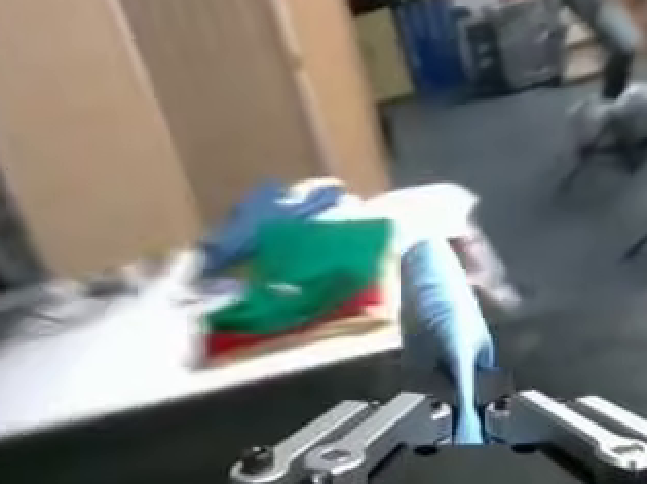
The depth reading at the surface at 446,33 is 6.89 m.
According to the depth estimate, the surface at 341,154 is 2.30 m from the camera.
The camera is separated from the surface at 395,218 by 1.07 m.
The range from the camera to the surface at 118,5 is 2.14 m.
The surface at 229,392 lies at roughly 0.73 m from the camera.
